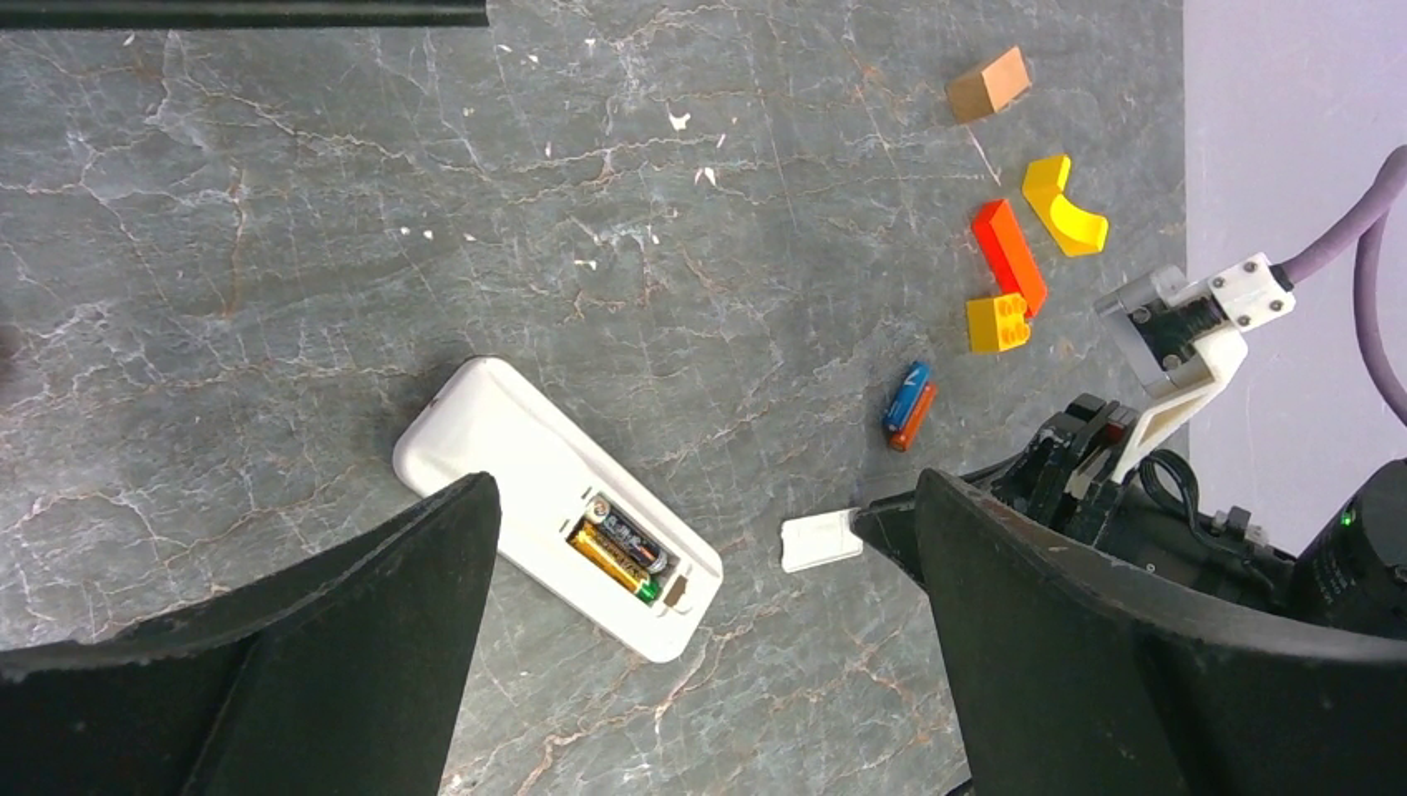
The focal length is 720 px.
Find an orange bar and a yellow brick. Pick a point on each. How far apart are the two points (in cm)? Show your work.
Orange bar: at (994, 224), depth ≈ 42.8 cm
Yellow brick: at (999, 330), depth ≈ 41.8 cm
Difference in the image plane ≈ 6.5 cm
Depth difference = 42.8 − 41.8 = 1.0 cm
Total distance = √(difference in the image plane² + depth difference²) = √(6.5² + 1.0²) = 6.6 cm
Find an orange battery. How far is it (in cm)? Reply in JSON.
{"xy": [901, 438], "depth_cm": 37.6}
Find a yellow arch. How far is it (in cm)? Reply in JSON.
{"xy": [1077, 228], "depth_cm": 49.2}
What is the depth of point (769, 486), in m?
0.326
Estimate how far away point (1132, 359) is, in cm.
24.6
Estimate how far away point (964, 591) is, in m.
0.119
